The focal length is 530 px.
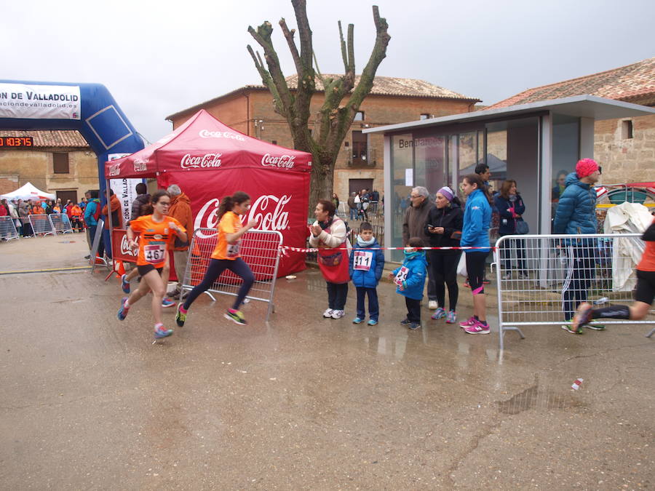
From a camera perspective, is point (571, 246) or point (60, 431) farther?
point (571, 246)

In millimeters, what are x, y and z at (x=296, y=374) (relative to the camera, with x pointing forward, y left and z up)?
(4875, 283, -1178)

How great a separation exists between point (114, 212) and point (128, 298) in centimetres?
540

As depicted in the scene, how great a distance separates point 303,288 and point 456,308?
9.09 ft

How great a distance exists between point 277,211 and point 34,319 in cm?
449

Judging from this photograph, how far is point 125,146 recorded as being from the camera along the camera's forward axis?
12.0 m

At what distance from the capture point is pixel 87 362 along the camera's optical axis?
5332mm

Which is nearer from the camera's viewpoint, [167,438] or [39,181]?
[167,438]

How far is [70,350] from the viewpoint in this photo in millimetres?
5750

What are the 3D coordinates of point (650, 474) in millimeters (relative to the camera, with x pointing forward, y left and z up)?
(3082, -1866, -1325)

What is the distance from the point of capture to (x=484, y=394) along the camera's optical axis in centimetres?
433

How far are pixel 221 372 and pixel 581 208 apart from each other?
173 inches

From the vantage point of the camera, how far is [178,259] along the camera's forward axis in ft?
27.8

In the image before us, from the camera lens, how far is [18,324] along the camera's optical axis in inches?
276

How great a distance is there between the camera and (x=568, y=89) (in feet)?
83.3

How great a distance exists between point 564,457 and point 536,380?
4.52 feet

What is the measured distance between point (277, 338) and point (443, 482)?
128 inches

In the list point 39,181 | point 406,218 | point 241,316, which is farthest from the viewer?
point 39,181

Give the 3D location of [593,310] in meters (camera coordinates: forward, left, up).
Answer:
(4.85, -2.42, -0.59)

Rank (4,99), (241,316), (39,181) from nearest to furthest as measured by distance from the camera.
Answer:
(241,316) → (4,99) → (39,181)

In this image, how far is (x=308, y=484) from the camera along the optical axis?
10.0 ft

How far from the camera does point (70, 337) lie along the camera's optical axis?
6.27m
